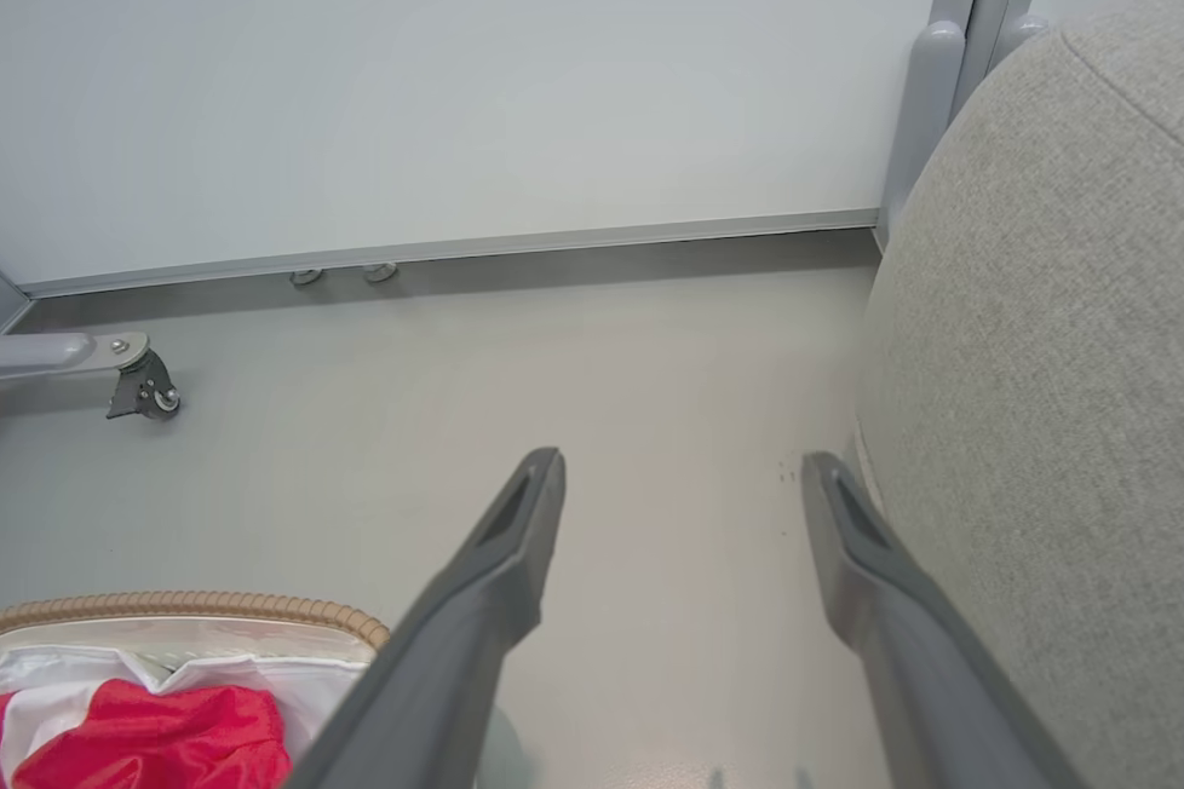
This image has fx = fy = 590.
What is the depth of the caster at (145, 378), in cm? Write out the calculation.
True span ≈ 6.1 cm
Edge pixels: (144, 416), (147, 352)
Apparent span = sqrt((147 - 144)^2 + (416 - 352)^2) = 64 px
Distance = focal length * true span / apparent span = 590 * 6.1 / 64 = 56.2 cm
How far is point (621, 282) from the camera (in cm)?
64.7
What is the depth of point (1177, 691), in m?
0.127
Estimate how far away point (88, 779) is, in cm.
28.0
